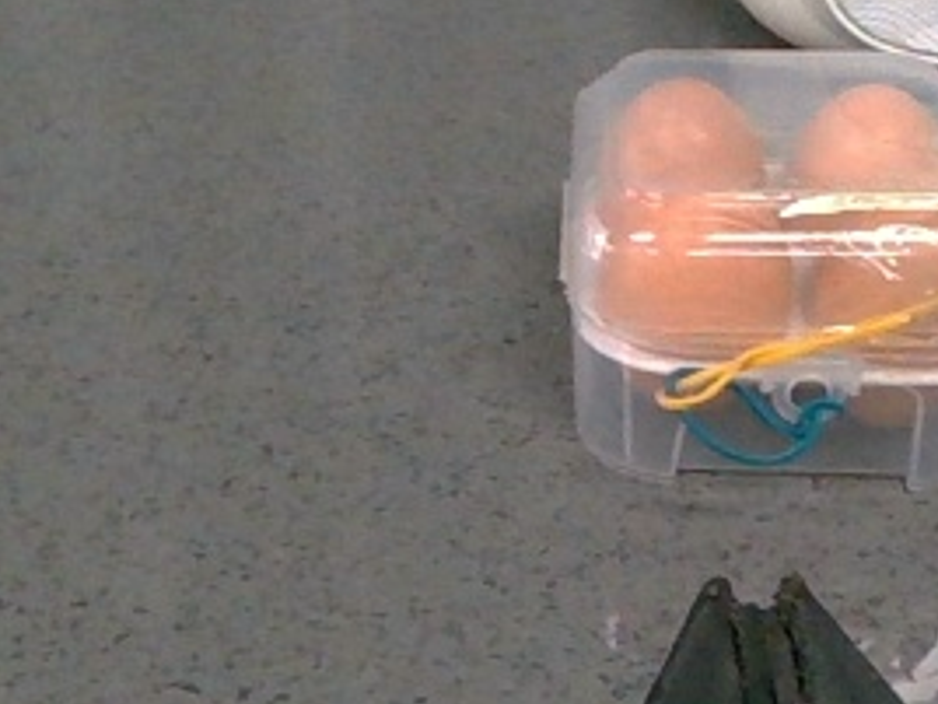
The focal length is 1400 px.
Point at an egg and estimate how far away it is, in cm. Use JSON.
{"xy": [691, 271], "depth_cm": 28.8}
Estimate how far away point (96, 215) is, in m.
0.40
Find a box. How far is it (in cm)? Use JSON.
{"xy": [792, 225], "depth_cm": 28.7}
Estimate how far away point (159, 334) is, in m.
0.35
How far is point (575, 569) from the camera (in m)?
0.28
